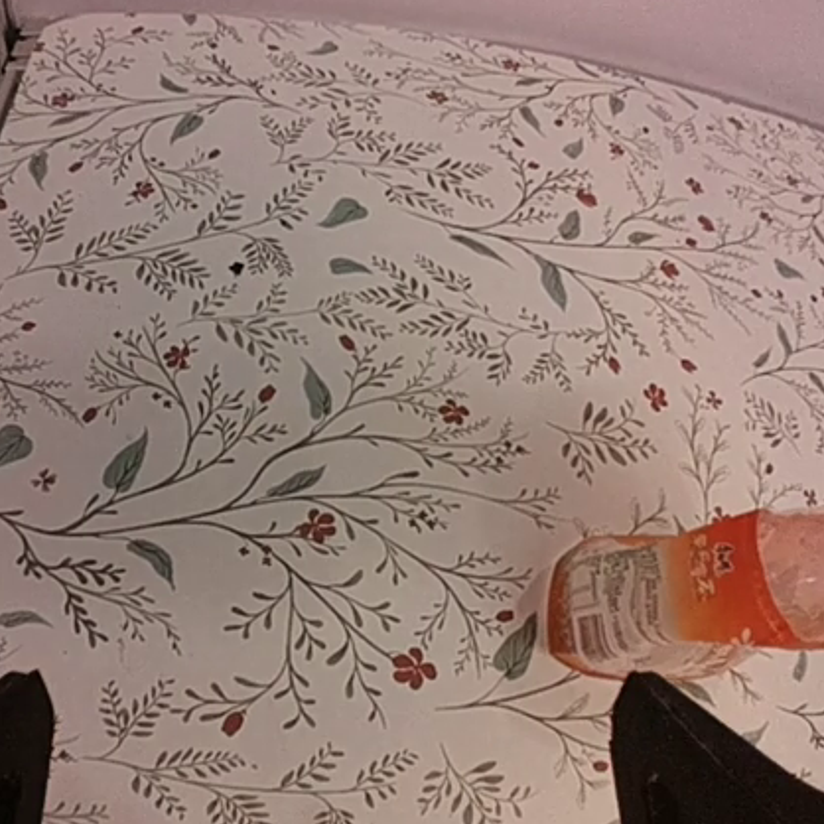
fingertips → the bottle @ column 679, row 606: 0.140 m
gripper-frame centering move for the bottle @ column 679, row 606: right 0.107 m, down 0.054 m
